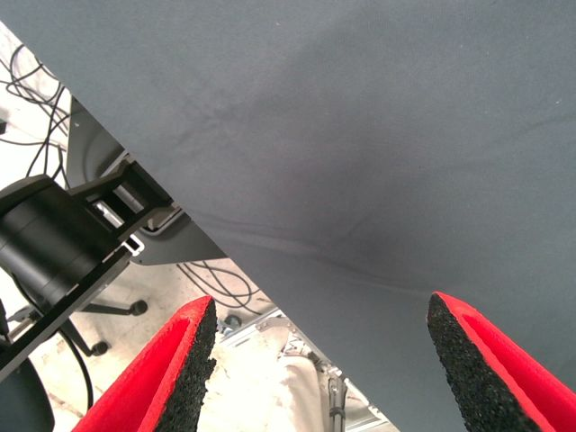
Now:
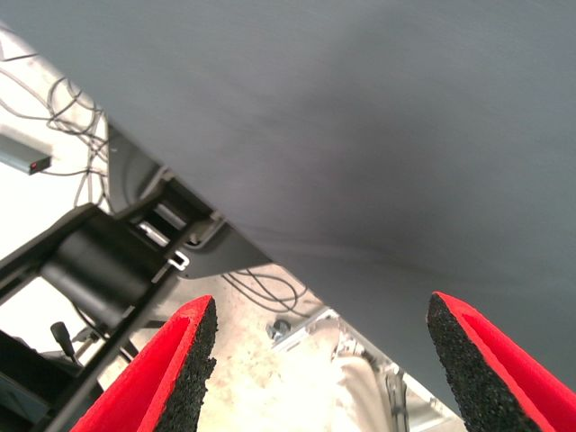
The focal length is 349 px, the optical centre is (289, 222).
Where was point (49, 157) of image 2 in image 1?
[4, 122]
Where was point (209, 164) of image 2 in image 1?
[165, 149]
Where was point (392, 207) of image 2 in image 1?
[332, 209]
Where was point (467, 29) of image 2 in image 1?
[407, 59]
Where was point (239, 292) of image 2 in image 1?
[194, 283]
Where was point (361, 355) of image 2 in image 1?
[307, 355]
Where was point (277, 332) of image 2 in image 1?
[227, 327]
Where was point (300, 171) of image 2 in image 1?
[251, 166]
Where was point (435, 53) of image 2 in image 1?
[379, 76]
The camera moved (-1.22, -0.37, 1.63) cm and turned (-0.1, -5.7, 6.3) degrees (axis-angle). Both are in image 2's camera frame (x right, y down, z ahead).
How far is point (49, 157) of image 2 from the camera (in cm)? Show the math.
In image 1: (4, 122)
Lens distortion: small
Without the rotation = (4, 122) rotated by (0.1, 5.7, -6.3) degrees = (49, 156)
Shift in y = 156 − 157 = -1 px, too small to triangulate
Depth ≈ 126.4 cm
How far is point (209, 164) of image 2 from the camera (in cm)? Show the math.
In image 1: (165, 149)
Lens distortion: small
Without the rotation = (165, 149) rotated by (0.1, 5.7, -6.3) degrees = (196, 162)
Shift in x = 196 − 209 = -13 px
Pixels from centre = 196 − 289 = -93 px
Depth = (focal length × move right − pixels from centre × move ahead) ÷ shift = (349 × (-1.22) − (-93) × 1.63) ÷ (-13) = (-425.78 − (-151.59)) ÷ (-13) = -274.19 ÷ (-13) = 21.1 cm
